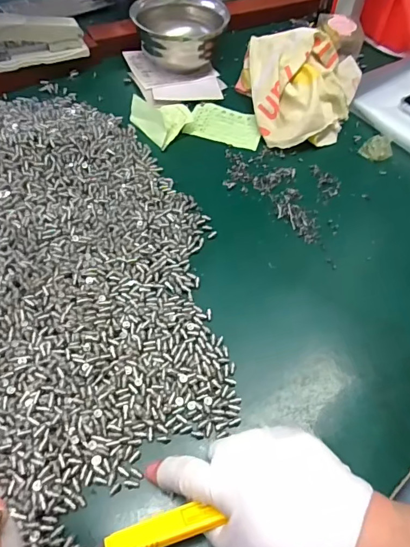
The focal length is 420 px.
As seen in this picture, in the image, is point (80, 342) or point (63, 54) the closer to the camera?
point (80, 342)

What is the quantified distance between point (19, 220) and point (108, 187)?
0.309 feet

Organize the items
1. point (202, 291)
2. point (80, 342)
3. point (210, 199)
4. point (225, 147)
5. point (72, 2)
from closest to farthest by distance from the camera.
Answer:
1. point (80, 342)
2. point (202, 291)
3. point (210, 199)
4. point (225, 147)
5. point (72, 2)

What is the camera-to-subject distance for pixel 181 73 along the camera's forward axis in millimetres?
585

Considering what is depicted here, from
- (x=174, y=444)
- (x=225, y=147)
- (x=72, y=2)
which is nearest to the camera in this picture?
(x=174, y=444)

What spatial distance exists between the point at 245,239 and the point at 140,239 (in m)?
0.104

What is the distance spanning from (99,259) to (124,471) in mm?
186

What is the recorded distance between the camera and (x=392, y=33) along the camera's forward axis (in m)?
0.597

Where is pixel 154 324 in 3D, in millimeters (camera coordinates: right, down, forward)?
(-43, 44, 360)

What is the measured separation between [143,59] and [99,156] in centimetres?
21.1

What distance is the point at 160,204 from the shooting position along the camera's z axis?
43.8 centimetres

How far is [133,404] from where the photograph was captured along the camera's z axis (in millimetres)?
321

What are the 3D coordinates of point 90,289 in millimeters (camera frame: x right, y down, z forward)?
(-102, 14, 378)

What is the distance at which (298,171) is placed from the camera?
477mm

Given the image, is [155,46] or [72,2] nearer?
[155,46]

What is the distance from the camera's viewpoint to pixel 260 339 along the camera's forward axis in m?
0.357

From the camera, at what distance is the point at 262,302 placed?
1.240 ft

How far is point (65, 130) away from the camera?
470mm

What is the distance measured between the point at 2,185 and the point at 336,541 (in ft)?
1.348

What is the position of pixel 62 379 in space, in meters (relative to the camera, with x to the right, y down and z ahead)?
(-0.109, 0.081, 0.325)

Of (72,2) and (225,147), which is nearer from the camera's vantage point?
(225,147)

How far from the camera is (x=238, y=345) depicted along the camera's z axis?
354mm

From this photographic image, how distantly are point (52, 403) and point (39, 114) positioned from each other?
0.340 meters
